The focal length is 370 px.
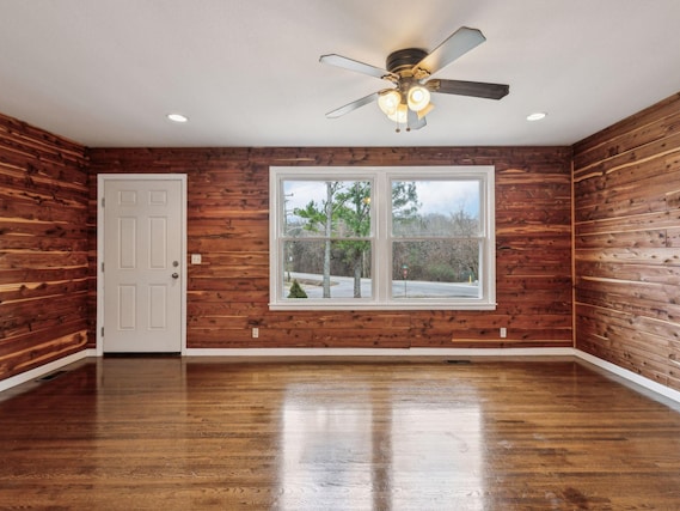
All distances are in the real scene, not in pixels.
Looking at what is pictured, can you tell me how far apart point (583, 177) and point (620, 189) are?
57 cm

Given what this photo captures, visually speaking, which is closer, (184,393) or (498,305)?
(184,393)

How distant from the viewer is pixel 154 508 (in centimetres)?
175

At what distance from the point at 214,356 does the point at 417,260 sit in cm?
260

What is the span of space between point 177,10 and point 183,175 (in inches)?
103

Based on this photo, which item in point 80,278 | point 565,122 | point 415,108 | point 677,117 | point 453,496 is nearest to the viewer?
point 453,496

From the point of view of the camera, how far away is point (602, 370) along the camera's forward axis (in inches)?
147

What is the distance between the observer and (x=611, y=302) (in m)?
3.71

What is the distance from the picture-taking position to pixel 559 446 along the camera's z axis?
230 cm

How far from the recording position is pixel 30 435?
7.92ft

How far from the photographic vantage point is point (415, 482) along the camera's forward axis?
77.0 inches

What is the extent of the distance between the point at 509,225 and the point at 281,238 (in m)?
2.66

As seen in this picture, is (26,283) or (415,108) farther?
(26,283)

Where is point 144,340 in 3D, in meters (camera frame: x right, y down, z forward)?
(-2.28, 0.98, 4.23)

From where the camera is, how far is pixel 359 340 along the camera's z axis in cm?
425

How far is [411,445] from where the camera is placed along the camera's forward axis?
7.57 feet

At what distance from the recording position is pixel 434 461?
215 centimetres

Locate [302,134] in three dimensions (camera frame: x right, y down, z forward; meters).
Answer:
(-0.39, -1.25, 3.81)

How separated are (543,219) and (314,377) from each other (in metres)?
3.13

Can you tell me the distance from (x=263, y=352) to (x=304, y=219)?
161 centimetres

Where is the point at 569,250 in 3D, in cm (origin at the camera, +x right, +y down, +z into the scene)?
(265, -6, 430)

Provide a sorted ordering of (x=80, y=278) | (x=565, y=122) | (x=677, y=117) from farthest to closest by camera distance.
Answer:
(x=80, y=278) > (x=565, y=122) > (x=677, y=117)

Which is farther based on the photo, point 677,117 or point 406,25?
point 677,117
